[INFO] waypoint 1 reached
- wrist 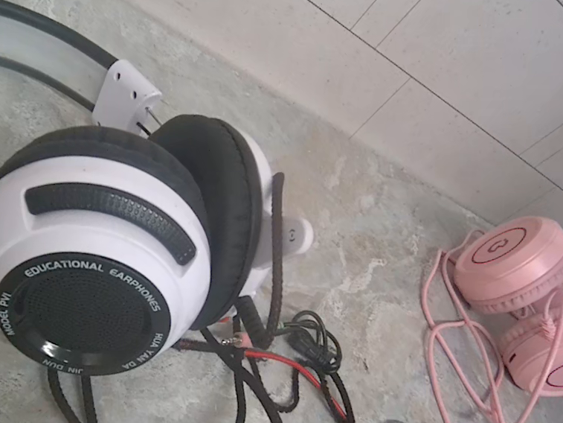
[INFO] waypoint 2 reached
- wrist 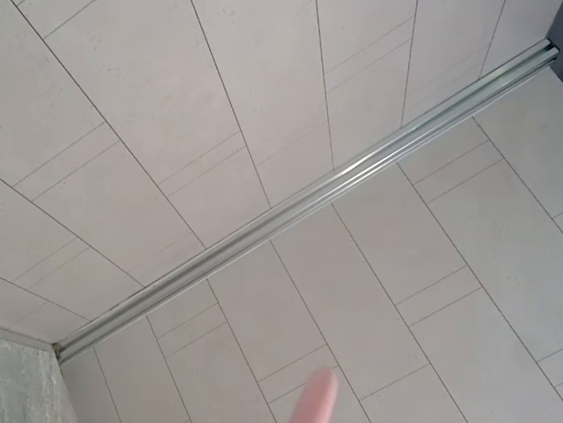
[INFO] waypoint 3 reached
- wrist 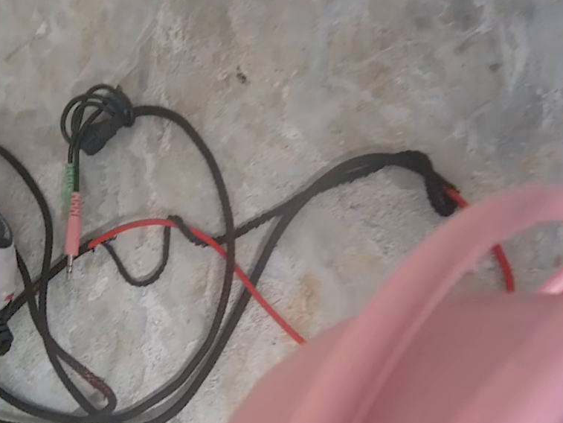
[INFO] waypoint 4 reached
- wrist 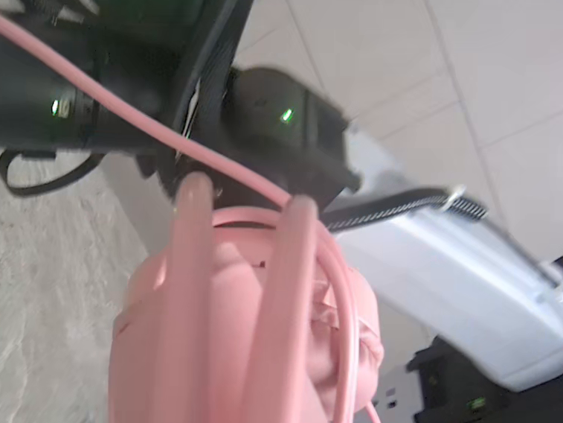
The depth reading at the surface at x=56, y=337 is 50 cm.
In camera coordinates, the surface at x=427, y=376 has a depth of 38 cm.
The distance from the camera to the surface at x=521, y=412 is 32 cm.
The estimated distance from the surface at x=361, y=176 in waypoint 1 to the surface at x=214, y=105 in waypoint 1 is 19 cm.
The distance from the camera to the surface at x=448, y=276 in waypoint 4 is 29 cm.
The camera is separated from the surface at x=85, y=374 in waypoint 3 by 27 cm.
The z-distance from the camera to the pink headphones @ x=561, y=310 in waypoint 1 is 51 cm.
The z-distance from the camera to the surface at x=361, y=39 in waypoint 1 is 57 cm.
